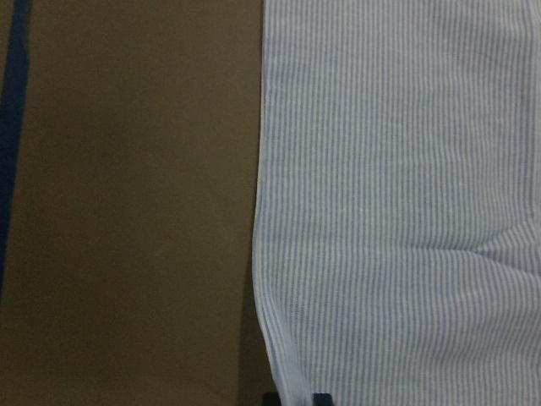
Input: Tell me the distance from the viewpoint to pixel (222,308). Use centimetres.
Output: 16.4cm
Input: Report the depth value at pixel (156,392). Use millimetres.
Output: 157mm
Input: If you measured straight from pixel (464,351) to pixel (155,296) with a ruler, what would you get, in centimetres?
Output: 13.4cm
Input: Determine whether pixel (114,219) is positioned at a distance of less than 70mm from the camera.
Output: No
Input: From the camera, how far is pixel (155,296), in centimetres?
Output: 16.2cm
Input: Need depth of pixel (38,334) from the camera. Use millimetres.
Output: 156mm
